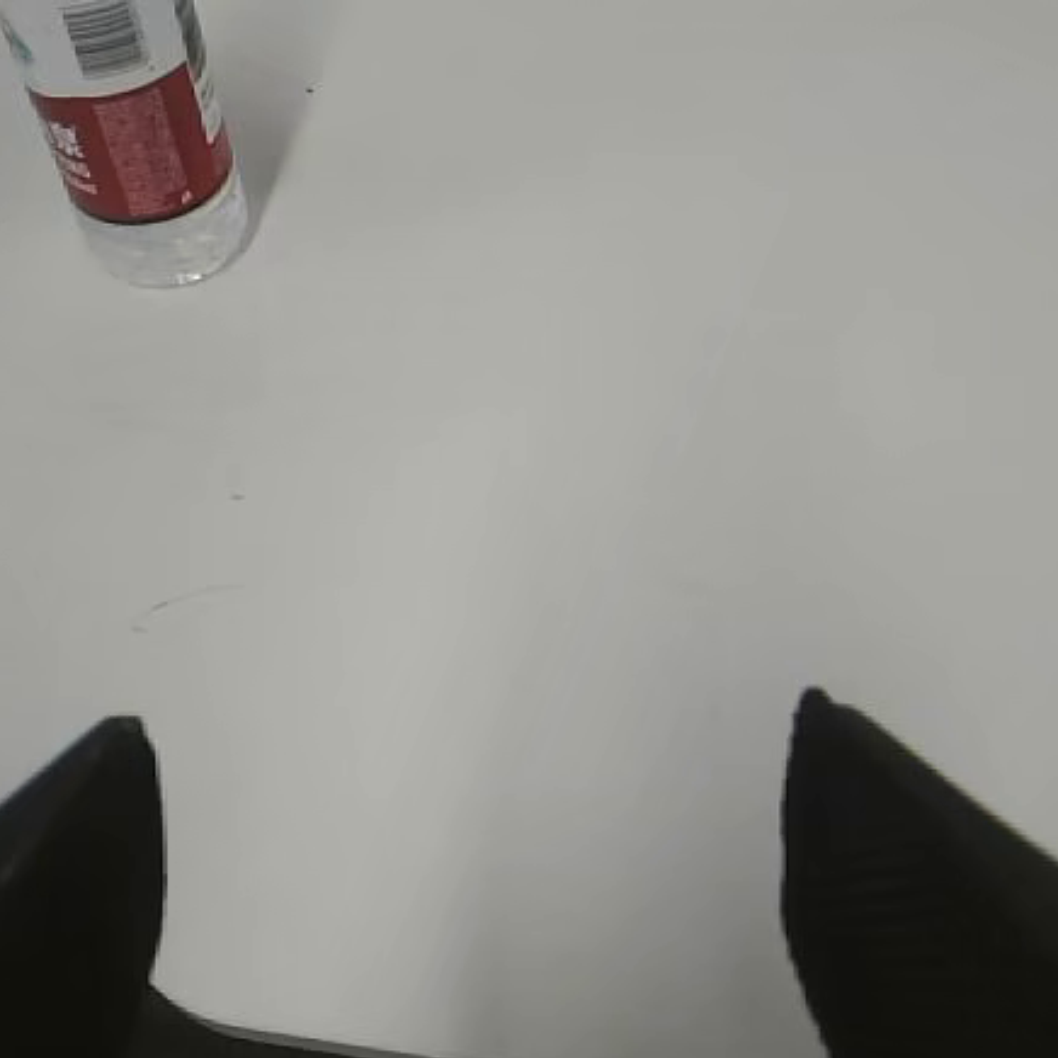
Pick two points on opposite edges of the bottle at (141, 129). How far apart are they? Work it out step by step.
Physical span ≈ 5.9 cm
Endpoints: (50, 154), (219, 109)
Span in pixels = sqrt((219 - 50)^2 + (154 - 109)^2) = 175 px
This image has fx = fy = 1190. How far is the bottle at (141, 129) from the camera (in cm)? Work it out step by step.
Depth = focal length * physical span / span in pixels = 1190 * 5.9 / 175 = 40.1 cm
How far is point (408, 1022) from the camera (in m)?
0.302
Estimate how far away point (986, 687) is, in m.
0.349
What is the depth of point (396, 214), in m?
0.475
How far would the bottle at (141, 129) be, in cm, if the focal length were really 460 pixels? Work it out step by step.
Depth = focal length * physical span / span in pixels = 460 * 5.9 / 175 = 15.5 cm
